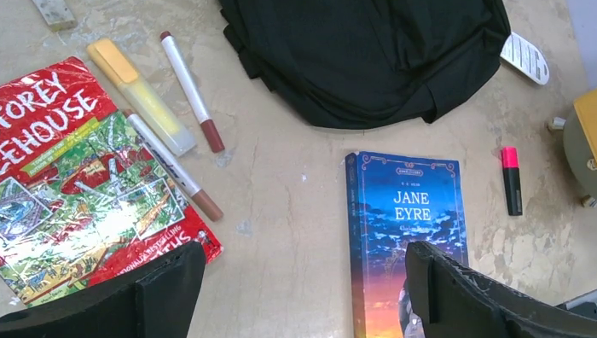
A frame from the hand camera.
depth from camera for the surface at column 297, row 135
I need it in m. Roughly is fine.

0.40

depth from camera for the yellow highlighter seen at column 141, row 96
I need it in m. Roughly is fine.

0.33

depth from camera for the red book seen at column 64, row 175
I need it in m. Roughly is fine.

0.29

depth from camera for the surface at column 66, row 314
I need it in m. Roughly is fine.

0.08

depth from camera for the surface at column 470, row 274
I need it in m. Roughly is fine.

0.10

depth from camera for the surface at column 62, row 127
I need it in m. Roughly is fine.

0.30

